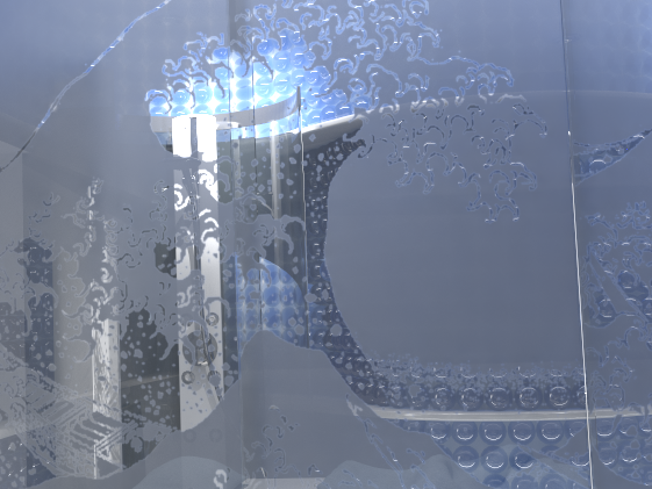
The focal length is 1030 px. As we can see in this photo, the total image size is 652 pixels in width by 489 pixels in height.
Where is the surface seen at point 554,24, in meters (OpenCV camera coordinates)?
(0.72, -0.70, 3.32)

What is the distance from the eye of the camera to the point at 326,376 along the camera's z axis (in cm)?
329

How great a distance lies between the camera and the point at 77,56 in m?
3.42

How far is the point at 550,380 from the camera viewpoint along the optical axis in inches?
128

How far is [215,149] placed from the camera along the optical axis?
11.1 ft

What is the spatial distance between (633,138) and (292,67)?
1092mm

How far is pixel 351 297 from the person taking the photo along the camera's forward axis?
3298 mm

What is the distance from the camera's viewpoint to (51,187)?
3.39 m

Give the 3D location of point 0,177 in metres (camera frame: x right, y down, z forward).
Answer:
(-1.10, -0.23, 3.40)

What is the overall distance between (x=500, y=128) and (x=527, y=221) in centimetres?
31

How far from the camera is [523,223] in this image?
3286mm

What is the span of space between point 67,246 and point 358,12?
1.23 m

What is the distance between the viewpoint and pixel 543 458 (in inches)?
127

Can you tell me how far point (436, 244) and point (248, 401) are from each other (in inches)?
30.7

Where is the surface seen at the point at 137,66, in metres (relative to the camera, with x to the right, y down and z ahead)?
(-0.63, -0.60, 3.40)

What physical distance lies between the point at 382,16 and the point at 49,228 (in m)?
1.30

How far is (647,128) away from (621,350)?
69 centimetres

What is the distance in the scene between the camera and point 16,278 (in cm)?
338
